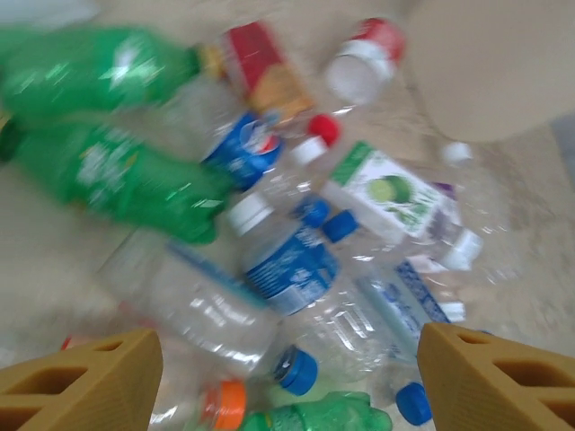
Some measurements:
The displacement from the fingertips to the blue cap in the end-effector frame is 0.9 cm to the right, 13.7 cm down and 10.5 cm forward.
